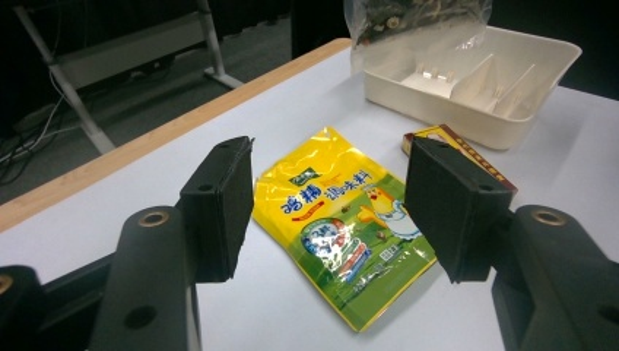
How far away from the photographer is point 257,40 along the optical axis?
2.419 m

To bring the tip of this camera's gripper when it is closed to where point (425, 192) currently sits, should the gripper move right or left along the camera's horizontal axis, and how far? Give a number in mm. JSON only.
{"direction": "right", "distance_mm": 32}

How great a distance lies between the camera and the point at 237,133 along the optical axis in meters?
0.434

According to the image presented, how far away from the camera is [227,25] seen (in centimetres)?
232.8

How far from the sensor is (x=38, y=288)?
6.2 centimetres

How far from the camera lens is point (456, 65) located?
48.6 cm

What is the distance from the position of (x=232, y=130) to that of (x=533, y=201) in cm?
37.1

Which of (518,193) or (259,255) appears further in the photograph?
(518,193)

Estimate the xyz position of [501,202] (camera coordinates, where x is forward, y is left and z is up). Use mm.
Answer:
(76, -46, -6)

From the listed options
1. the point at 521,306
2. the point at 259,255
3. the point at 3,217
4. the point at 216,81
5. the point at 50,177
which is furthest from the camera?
the point at 216,81

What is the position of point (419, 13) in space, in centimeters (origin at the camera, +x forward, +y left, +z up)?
(39.5, -13.8, 20.3)

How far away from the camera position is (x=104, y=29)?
1670 millimetres

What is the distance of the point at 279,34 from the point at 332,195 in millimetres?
2460

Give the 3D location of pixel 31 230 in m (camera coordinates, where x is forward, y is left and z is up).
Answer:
(0.326, 0.289, -0.056)

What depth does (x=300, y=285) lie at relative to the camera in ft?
0.898

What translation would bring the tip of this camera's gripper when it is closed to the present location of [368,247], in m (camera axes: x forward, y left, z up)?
(0.163, -0.046, -0.066)

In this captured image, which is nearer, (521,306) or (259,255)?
(521,306)

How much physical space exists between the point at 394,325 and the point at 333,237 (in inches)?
3.33

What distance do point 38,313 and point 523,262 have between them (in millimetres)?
97

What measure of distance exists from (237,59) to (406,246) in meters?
2.177

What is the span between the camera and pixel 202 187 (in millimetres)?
78

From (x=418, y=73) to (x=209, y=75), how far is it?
67.61 inches

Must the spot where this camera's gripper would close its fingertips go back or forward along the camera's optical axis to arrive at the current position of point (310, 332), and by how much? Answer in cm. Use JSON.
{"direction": "forward", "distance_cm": 13.7}

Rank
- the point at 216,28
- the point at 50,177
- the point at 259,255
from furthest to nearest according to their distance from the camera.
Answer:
the point at 216,28
the point at 50,177
the point at 259,255

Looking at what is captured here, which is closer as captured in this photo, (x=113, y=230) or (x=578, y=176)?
(x=113, y=230)

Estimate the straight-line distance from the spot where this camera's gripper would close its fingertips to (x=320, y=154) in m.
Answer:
0.273

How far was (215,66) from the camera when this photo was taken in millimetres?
1894
